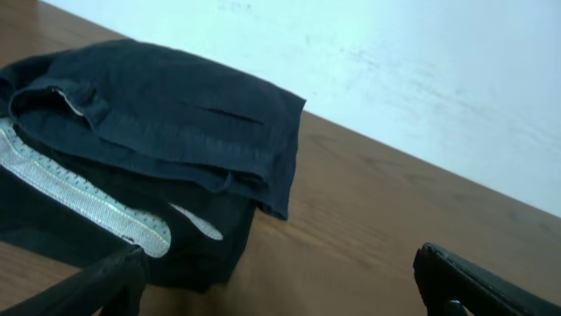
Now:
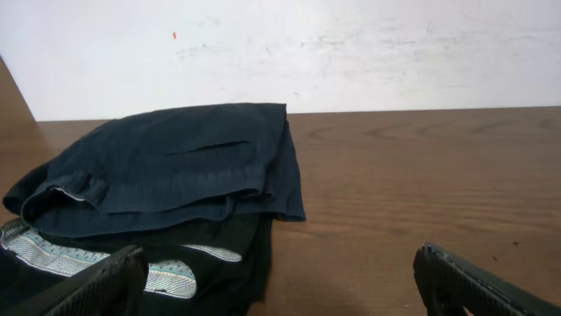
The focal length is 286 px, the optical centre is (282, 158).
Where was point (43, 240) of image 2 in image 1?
[16, 135]
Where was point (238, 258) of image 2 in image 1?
[218, 236]
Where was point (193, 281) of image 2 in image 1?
[164, 241]
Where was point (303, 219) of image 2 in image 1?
[284, 219]
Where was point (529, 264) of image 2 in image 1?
out of view
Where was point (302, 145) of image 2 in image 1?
[303, 145]
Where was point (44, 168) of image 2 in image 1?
[44, 60]
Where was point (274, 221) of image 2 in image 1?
[257, 210]
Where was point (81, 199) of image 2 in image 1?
[81, 113]
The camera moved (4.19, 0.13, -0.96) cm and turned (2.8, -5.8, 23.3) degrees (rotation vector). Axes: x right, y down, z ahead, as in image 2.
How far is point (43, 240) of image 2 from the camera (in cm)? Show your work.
Match in image 1: (16, 135)
Lens distortion: small
With the camera's turn undone = (16, 135) rotated by (-2.8, 5.8, -23.3) degrees = (78, 243)
Parallax in x = 78 - 43 = 35 px
Pixels from centre = 78 - 282 = -204 px
Depth = (focal length * move right - pixels from centre * move ahead) / parallax = (286 * 4.19 - (-204) * (-0.96)) / 35 = (1198.34 - 195.84) / 35 = 1002.5 / 35 = 28.6 cm
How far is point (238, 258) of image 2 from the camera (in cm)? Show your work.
Match in image 1: (218, 236)
Lens distortion: small
With the camera's turn undone = (218, 236) rotated by (-2.8, 5.8, -23.3) degrees = (285, 263)
Parallax in x = 285 - 238 = 47 px
Pixels from centre = 285 - 282 = 3 px
Depth = (focal length * move right - pixels from centre * move ahead) / parallax = (286 * 4.19 - 3 * (-0.96)) / 47 = (1198.34 - (-2.88)) / 47 = 1201.22 / 47 = 25.6 cm
